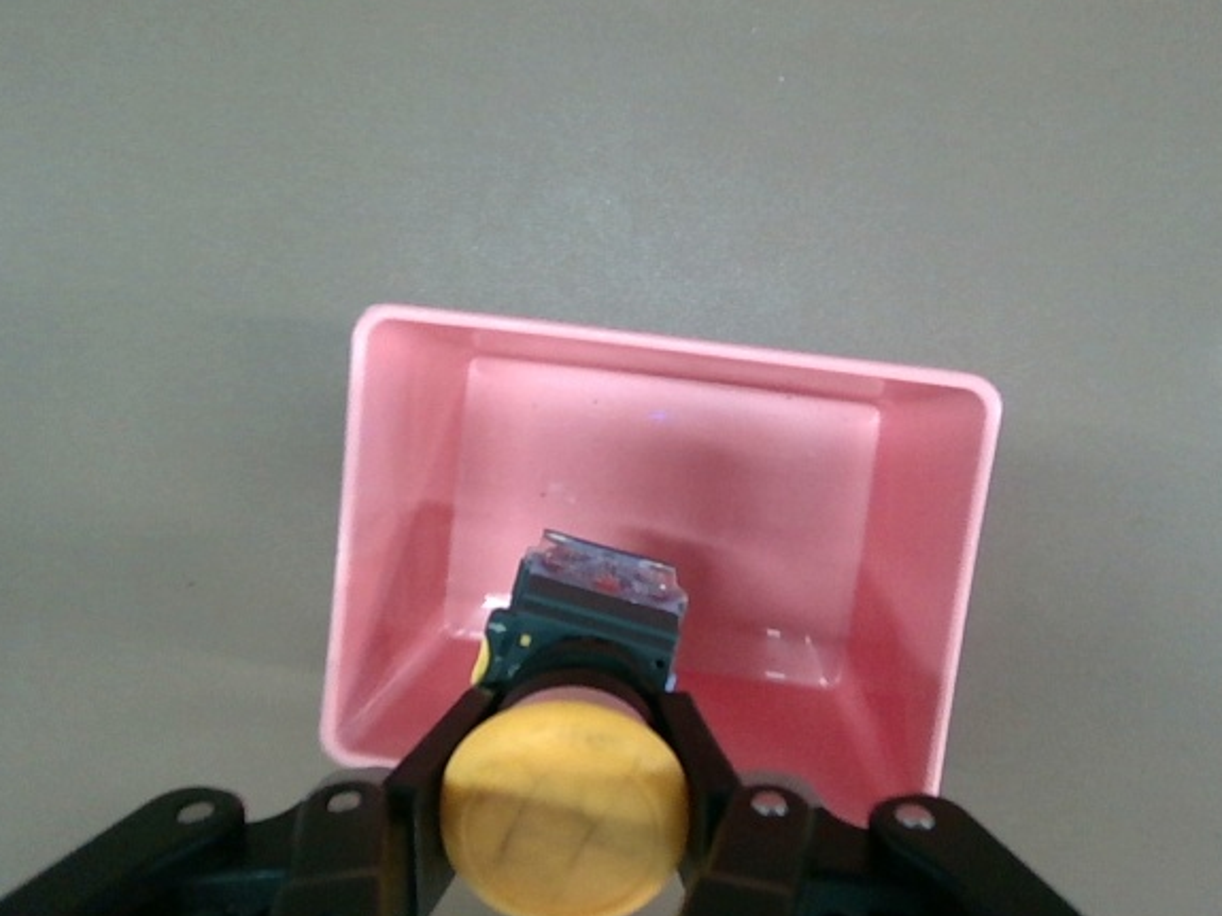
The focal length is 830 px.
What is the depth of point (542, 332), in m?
0.186
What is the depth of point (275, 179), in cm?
25.0
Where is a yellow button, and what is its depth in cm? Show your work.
Location: (562, 791)
Edges: (443, 815), (687, 815)
Size in pixels = 687 - 443 = 244 px
Actual size ≈ 3.6 cm
Depth = focal length * actual size / size in pixels = 830 * 3.6 / 244 = 12.2 cm
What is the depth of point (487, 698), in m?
0.151
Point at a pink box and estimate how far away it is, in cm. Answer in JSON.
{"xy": [808, 487], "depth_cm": 24.9}
